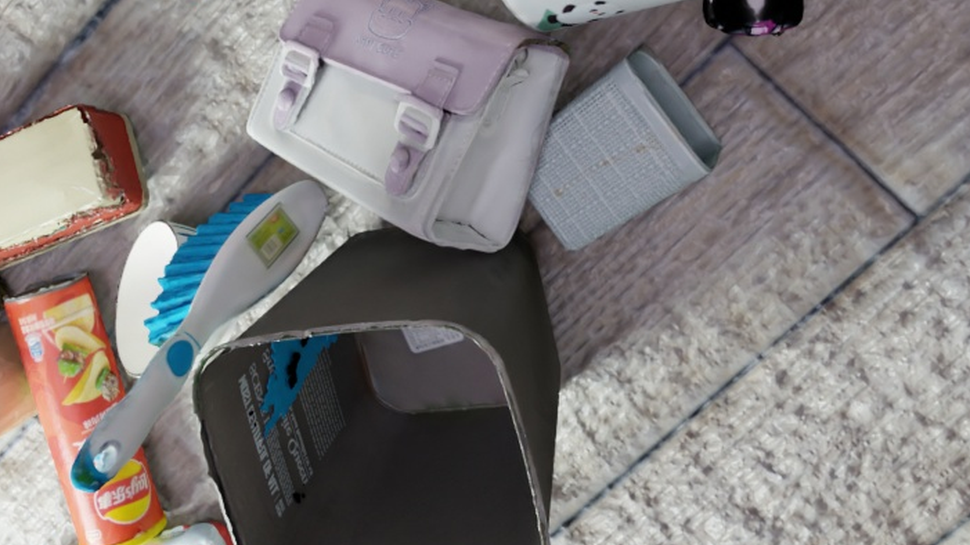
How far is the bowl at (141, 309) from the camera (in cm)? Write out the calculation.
Edges: (176, 223), (129, 377)
True span across the line of sight ≈ 12.1 cm
Span in the image = √((176 - 129)² + (377 - 223)²) = 161 px
Focal length ≈ 1270 px
Distance = focal length × true span / span in the image = 1270 × 12.1 / 161 = 95.4 cm
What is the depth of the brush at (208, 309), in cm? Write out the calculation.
Edges: (322, 187), (71, 478)
True span across the line of sight ≈ 24.7 cm
Span in the image = √((322 - 71)² + (478 - 187)²) = 384 px
Distance = focal length × true span / span in the image = 1270 × 24.7 / 384 = 81.7 cm
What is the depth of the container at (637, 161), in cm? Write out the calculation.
Edges: (538, 213), (689, 98)
True span across the line of sight ≈ 12.6 cm
Span in the image = √((689 - 538)² + (213 - 98)²) = 190 px
Distance = focal length × true span / span in the image = 1270 × 12.6 / 190 = 84.2 cm
